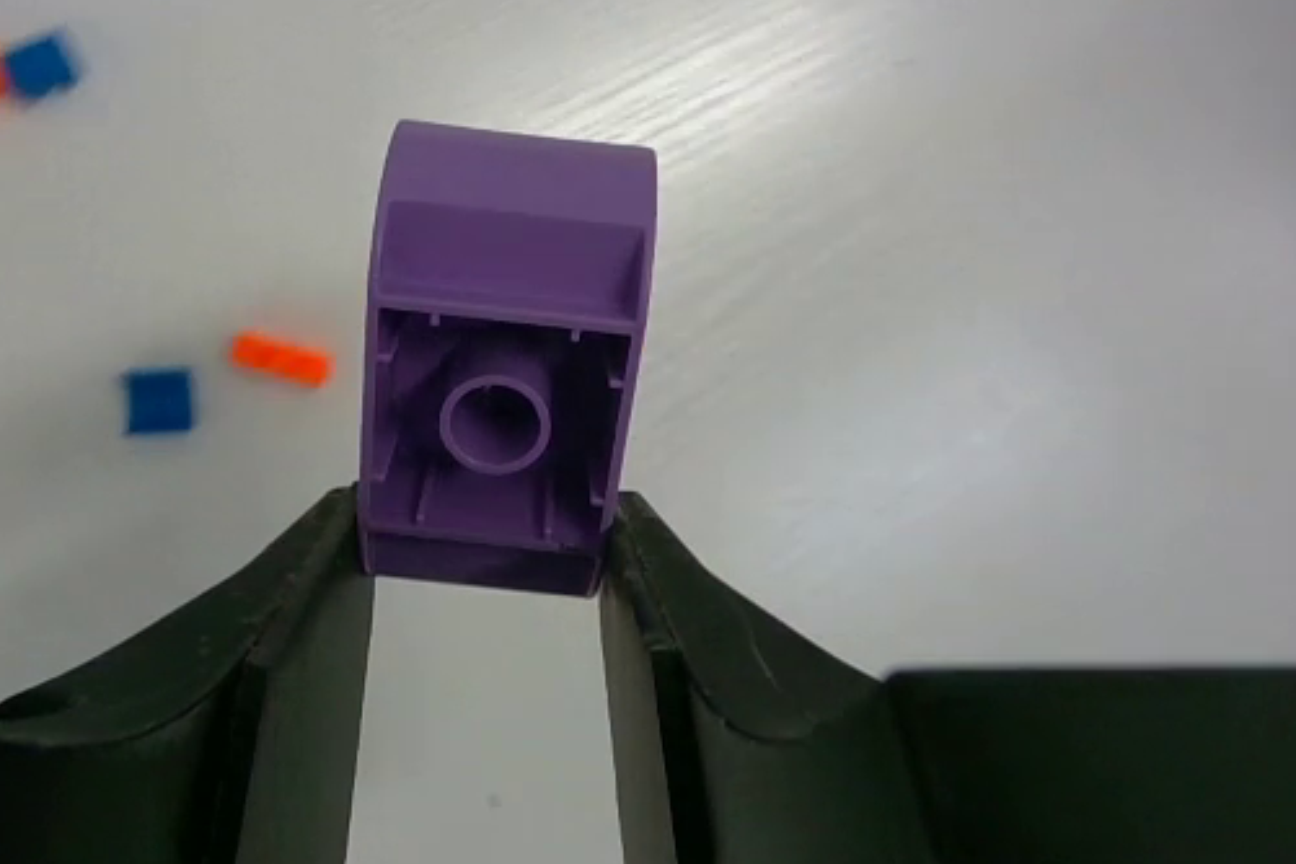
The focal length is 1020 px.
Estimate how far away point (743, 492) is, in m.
0.28
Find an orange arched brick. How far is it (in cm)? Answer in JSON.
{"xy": [254, 350], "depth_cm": 25.4}
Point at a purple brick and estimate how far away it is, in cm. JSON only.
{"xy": [513, 244], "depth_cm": 11.3}
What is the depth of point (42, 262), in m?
0.25
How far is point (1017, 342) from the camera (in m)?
0.30
